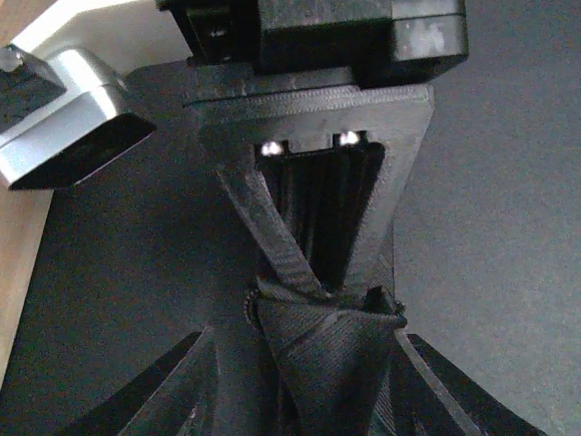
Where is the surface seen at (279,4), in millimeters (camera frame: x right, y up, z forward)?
(-2, 42, 77)

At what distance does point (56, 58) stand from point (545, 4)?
235mm

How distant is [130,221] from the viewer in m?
0.171

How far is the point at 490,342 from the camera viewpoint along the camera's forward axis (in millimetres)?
133

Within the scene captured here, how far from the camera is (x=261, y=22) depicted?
0.077 metres

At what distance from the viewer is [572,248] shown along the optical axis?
0.145 metres

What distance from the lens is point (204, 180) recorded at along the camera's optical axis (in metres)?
0.176

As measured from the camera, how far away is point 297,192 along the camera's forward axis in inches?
5.17

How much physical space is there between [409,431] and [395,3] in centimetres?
9.1

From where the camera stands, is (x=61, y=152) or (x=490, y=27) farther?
(x=490, y=27)

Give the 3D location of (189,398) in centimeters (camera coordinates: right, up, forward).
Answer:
(-2.0, -3.6, 7.8)

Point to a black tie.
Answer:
[331, 373]

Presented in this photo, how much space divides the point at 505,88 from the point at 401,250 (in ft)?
0.327

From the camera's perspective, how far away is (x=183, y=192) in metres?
0.174

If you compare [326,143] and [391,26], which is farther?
[326,143]

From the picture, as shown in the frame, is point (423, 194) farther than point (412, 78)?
Yes

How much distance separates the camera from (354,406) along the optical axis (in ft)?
0.349

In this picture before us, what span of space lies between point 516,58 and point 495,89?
2.5cm
